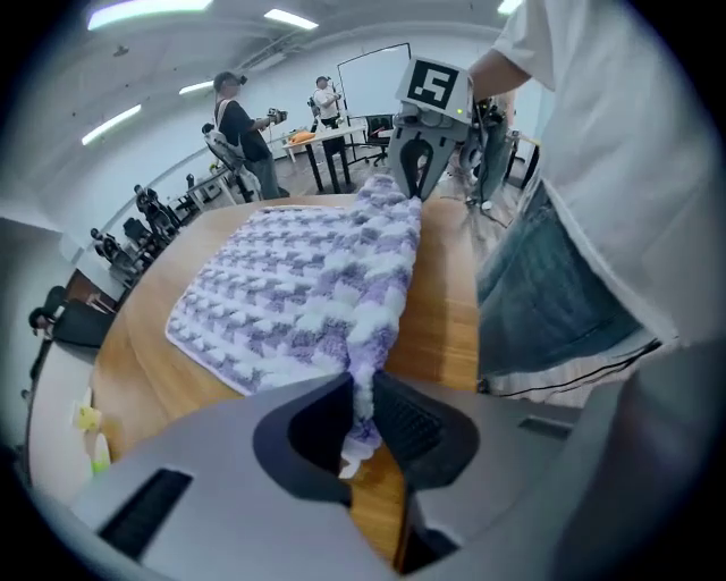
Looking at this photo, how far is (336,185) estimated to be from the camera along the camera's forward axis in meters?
1.889

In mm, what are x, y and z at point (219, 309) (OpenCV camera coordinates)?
(-213, 31, 210)

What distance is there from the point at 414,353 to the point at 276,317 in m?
0.165

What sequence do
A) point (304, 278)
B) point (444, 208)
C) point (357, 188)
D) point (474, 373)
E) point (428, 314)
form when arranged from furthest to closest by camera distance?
1. point (357, 188)
2. point (444, 208)
3. point (304, 278)
4. point (428, 314)
5. point (474, 373)

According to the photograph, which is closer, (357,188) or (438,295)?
(438,295)

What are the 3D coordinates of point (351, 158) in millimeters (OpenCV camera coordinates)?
(-204, -2265, 2544)

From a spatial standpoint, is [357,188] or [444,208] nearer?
[444,208]

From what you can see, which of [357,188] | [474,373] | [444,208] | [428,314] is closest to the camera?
[474,373]

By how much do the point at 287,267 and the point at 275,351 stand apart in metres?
0.126

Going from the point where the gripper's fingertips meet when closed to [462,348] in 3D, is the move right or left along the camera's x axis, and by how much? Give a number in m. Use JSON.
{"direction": "right", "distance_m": 0.094}

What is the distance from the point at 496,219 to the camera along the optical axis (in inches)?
58.54

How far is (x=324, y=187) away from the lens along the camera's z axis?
2140 mm

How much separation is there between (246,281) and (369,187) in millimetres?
242

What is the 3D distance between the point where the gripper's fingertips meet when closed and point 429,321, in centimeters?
9.5

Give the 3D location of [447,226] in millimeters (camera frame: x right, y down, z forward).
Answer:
(146, -107, 267)

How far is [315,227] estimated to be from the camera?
0.987ft

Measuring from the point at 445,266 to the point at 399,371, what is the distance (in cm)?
15.0

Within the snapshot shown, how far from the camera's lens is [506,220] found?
1466 millimetres

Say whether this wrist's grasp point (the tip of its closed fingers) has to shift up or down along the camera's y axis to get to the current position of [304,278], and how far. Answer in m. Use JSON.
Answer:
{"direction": "up", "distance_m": 0.067}

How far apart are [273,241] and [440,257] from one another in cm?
28.5

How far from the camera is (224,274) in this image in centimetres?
25.2

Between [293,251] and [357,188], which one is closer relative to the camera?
[293,251]

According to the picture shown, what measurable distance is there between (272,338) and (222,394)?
0.307 feet

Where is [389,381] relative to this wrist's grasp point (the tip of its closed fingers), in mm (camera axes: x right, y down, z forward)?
(8, 4, -14)

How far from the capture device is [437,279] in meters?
0.207

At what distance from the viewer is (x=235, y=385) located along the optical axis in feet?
0.490

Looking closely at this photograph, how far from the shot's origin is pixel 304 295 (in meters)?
0.210
